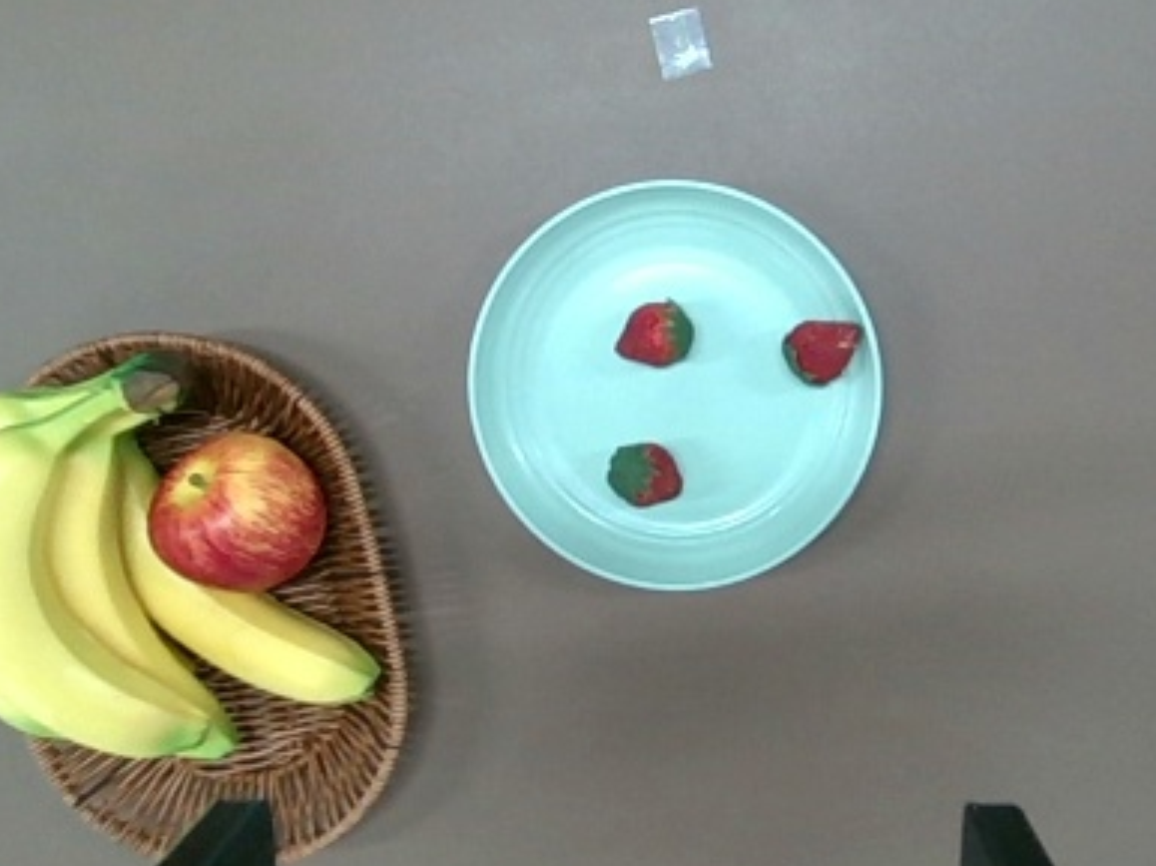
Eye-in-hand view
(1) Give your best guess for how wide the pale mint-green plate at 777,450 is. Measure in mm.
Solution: 198 millimeters.
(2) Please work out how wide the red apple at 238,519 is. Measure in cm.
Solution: 7.5 centimeters.
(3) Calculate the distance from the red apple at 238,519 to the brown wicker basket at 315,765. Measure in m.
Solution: 0.151 meters.
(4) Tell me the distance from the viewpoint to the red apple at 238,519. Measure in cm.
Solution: 54.0 centimeters.
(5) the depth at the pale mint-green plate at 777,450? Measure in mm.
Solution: 574 millimeters.
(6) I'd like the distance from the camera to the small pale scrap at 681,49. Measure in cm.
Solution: 56.0 centimeters.
